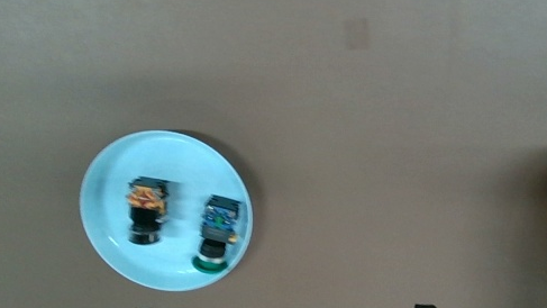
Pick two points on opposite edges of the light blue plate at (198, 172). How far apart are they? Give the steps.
Actual size ~ 17.9 cm
Opposite edges: (111, 266), (220, 156)
Size in pixels = sqrt((220 - 111)**2 + (266 - 156)**2) = 155 px
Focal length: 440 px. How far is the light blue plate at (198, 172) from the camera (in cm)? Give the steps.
Distance from the camera = focal length * actual size / size in pixels = 440 * 17.9 / 155 = 50.8 cm
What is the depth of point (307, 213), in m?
0.483
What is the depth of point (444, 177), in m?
0.468
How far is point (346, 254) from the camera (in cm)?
49.4
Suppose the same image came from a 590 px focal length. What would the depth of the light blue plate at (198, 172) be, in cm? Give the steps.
Distance from the camera = focal length * actual size / size in pixels = 590 * 17.9 / 155 = 68.1 cm
